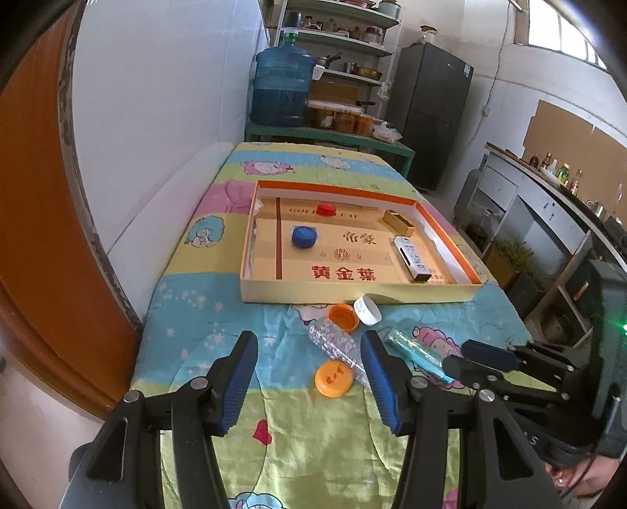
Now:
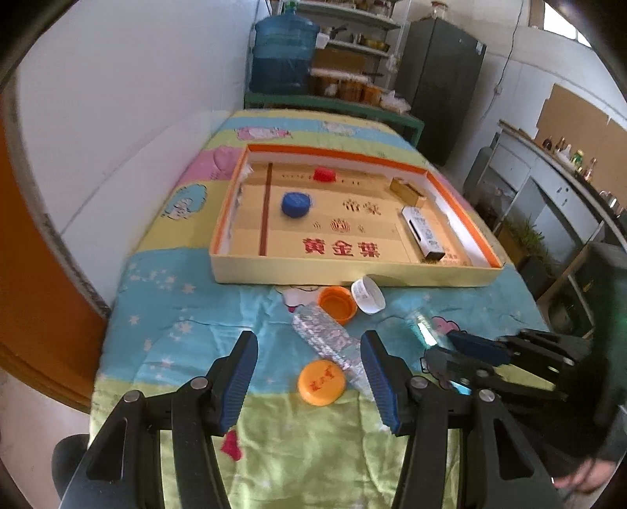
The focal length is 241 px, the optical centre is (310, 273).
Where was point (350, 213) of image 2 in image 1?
[349, 243]
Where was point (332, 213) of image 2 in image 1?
[335, 243]
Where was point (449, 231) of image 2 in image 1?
[435, 255]
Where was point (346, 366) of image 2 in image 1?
[353, 365]
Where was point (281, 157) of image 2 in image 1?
[287, 193]
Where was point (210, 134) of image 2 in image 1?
[218, 167]
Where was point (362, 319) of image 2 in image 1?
[363, 329]
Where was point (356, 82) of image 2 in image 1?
[350, 114]
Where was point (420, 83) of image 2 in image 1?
[410, 110]
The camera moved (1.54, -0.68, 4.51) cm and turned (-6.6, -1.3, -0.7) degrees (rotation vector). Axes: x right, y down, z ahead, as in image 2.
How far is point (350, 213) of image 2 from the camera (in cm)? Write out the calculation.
Same point in image 1: (349, 243)
Lens distortion: small
With the camera's turn undone = (349, 243) rotated by (6.6, 1.3, 0.7) degrees = (356, 215)
Parallax in x = 356 - 350 = 6 px, too small to triangulate
Depth by eye ≈ 26.7 cm
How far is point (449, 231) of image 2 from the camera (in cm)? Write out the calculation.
Same point in image 1: (435, 255)
Lens distortion: too large to triangulate
Depth by eye ≈ 29.2 cm
